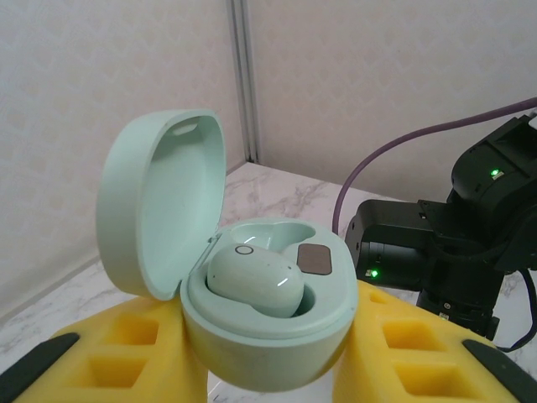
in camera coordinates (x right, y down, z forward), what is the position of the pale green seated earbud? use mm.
[-2, 15, 65]
